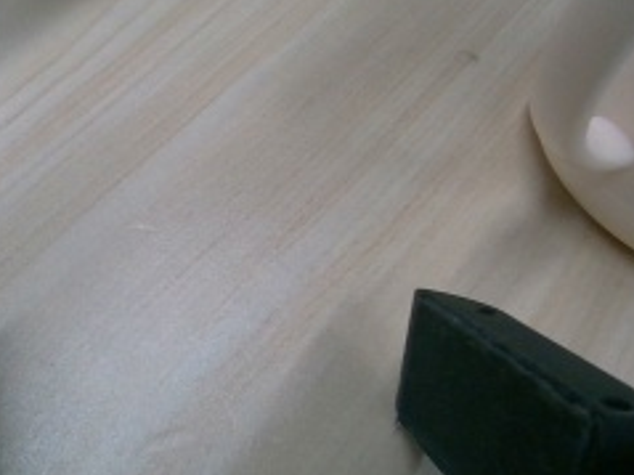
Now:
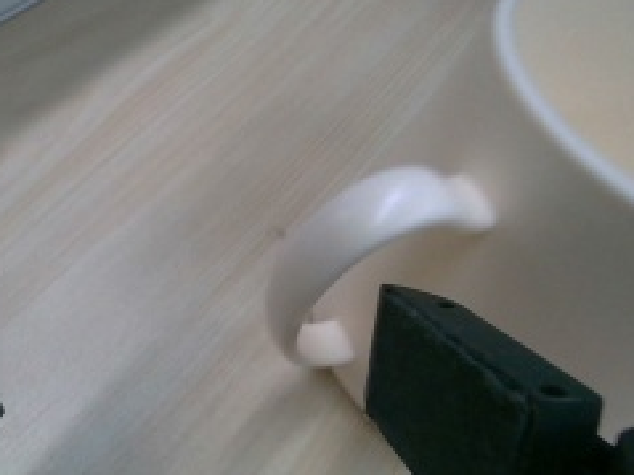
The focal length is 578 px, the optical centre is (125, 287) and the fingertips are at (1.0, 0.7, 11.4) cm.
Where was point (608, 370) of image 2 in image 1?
out of view
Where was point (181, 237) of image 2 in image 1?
[349, 64]
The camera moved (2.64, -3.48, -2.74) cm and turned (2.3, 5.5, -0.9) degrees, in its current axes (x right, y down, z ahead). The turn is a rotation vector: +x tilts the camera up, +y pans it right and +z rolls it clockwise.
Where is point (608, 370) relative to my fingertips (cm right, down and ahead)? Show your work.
Same point in image 1: out of view, so can't triangulate
Depth by eye ~ 9.9 cm
Right of the camera = (x - centre x) * depth / focal length = (608 - 125) * 9.9 / 578 = 8.3 cm
Down from the camera = (y - centre y) * depth / focal length = (370 - 287) * 9.9 / 578 = 1.4 cm
From the fingertips = (right, down, depth) - fingertips = (8.3, 1.4, 9.9) - (1.0, 0.7, 11.4) = (7.3, 0.7, -1.5) cm
Between the fingers? no
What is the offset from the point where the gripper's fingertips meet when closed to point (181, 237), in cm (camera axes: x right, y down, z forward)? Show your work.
Same point in image 1: (349, 64)
Lens distortion: small
Without the rotation = (349, 64) rotated by (-2.3, -5.5, 0.9) degrees = (288, 100)
Shift in y = 100 - 237 = -137 px
Pixels from centre = 100 - 287 = -187 px
Depth = (focal length * move down - pixels from centre * move ahead) / shift = (578 * (-3.48) - (-187) * (-2.74)) / (-137) = (-2011.44 - 512.38) / (-137) = -2523.82 / (-137) = 18.4 cm
Right of the camera = (x - centre x) * depth / focal length = (181 - 125) * 18.4 / 578 = 1.8 cm
Down from the camera = (y - centre y) * depth / focal length = (237 - 287) * 18.4 / 578 = -1.6 cm
From the fingertips = (right, down, depth) - fingertips = (1.8, -1.6, 18.4) - (1.0, 0.7, 11.4) = (0.8, -2.3, 7.0) cm
Between the fingers? no
